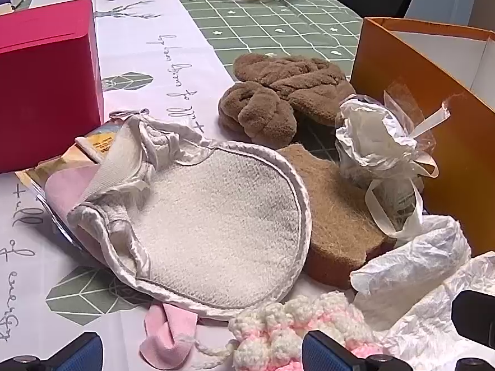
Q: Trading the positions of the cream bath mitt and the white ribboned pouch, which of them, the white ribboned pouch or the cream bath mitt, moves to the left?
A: The white ribboned pouch
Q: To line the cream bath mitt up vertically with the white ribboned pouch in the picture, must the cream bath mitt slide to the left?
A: No
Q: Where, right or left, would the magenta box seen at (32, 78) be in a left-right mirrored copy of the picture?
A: Right
